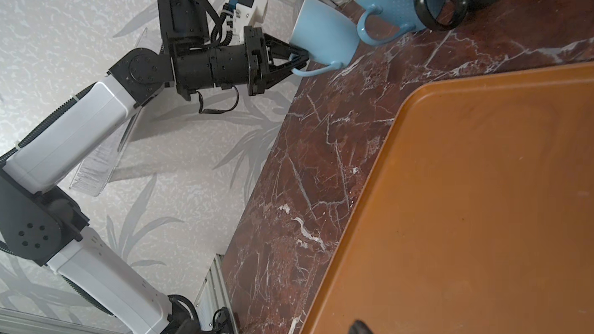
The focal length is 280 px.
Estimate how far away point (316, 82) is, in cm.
66.3
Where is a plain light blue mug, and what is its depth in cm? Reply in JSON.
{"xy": [323, 33], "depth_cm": 44.0}
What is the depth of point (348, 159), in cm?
43.8
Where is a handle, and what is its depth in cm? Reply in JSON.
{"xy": [461, 2], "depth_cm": 31.9}
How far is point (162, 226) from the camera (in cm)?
78.1
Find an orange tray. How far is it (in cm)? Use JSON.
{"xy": [508, 263], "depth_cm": 20.8}
